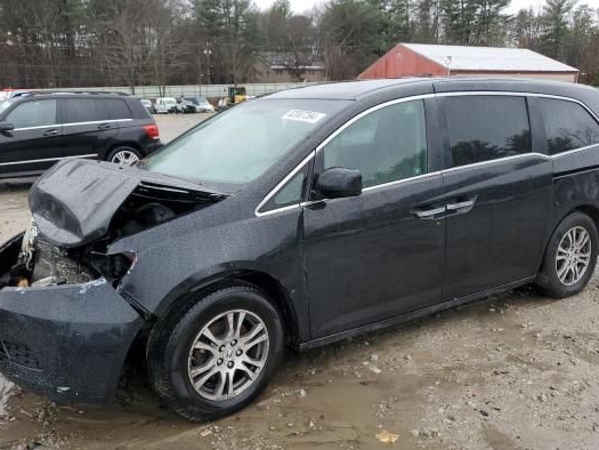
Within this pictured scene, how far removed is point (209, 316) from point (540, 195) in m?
2.72

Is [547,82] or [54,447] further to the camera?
[547,82]

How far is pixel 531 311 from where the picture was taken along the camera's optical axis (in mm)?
4579

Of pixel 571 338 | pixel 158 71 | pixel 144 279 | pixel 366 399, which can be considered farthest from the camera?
pixel 158 71

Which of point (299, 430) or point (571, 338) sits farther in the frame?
point (571, 338)

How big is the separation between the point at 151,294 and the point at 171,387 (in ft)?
1.67

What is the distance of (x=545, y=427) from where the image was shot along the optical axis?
3.04 metres

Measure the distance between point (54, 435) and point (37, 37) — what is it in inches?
3016

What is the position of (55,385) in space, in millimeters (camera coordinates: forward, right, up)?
(2774, -1183, -777)

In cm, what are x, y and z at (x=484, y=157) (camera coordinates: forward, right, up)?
(402, 130, 48)

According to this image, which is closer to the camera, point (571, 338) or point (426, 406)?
point (426, 406)

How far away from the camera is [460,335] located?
13.6 ft

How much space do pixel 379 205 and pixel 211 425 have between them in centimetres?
160

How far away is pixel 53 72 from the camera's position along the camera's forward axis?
230 feet

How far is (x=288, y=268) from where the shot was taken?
3.19 meters

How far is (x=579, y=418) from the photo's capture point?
3119 mm

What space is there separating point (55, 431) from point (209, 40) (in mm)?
78383

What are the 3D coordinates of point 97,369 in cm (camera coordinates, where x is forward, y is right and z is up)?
(277, -98, -70)

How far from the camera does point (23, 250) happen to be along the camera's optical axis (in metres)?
3.69

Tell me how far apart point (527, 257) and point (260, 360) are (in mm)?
2318

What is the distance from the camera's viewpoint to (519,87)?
4346mm

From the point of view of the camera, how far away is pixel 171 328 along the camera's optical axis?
2.88 m

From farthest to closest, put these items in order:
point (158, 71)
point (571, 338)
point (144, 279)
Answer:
point (158, 71), point (571, 338), point (144, 279)
